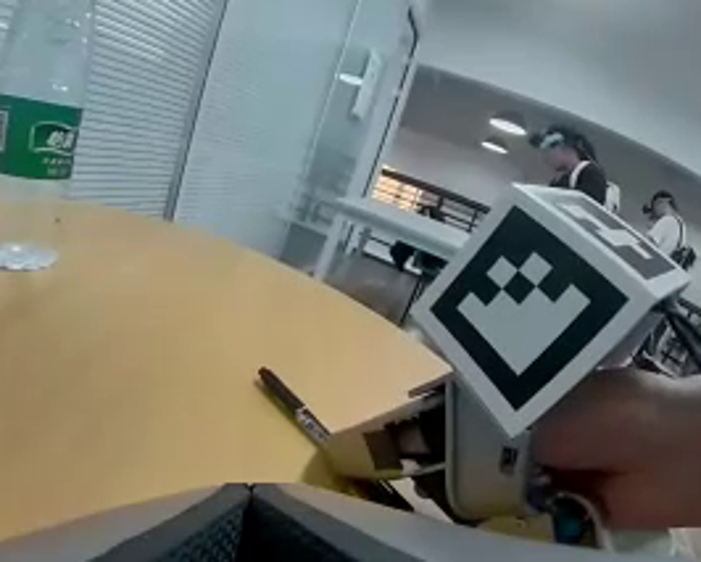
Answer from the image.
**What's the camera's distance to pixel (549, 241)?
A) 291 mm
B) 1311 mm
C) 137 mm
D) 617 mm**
C

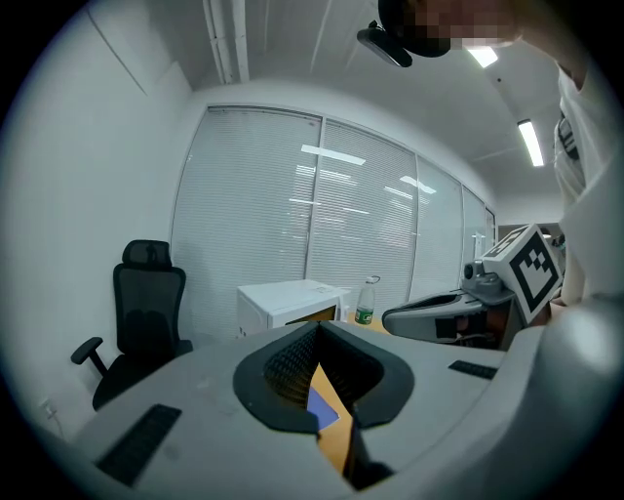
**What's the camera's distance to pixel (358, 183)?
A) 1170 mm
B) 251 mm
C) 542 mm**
A

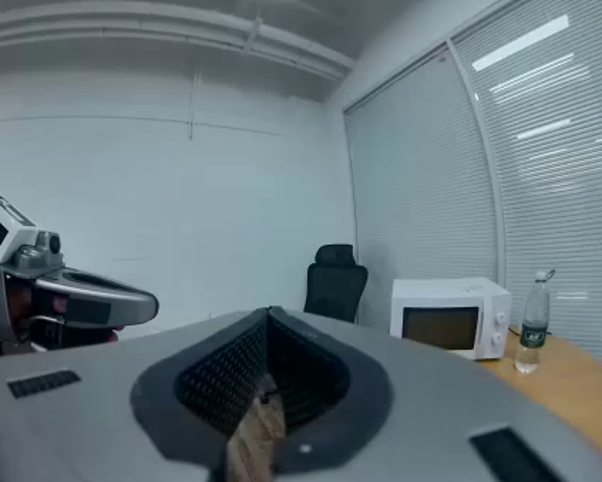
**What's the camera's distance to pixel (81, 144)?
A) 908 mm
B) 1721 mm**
A

